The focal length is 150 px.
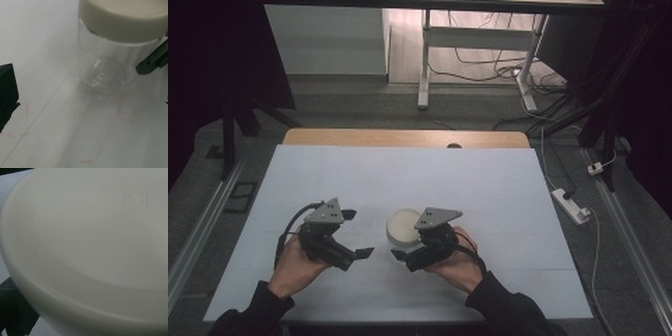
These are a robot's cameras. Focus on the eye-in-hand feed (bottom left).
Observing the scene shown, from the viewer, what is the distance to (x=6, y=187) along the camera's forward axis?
0.35 m

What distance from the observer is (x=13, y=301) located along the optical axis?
0.07 metres

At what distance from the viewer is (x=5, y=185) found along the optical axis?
0.36 m

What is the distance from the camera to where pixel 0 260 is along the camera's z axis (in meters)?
0.23

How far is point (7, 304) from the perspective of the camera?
0.07 metres
